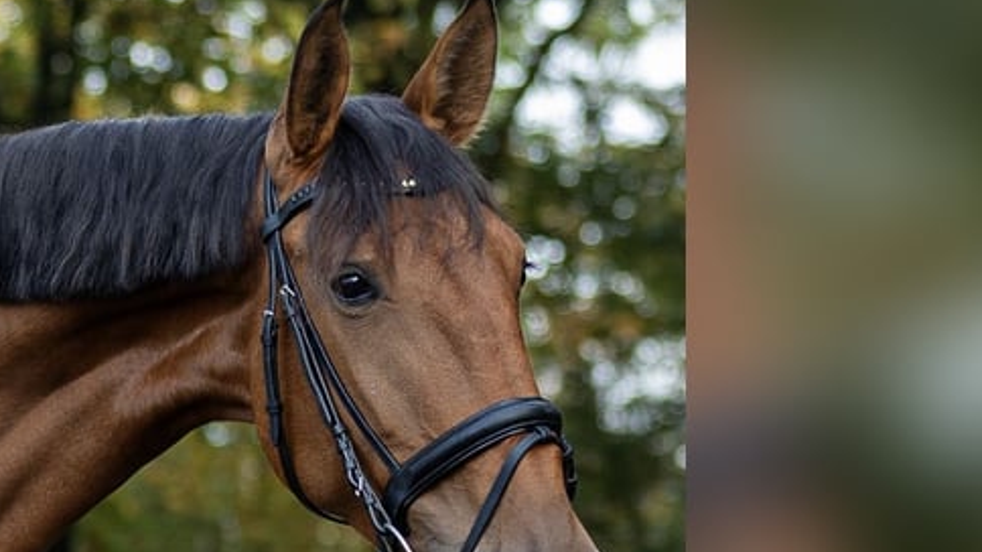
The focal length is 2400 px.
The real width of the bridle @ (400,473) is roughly 28 cm.
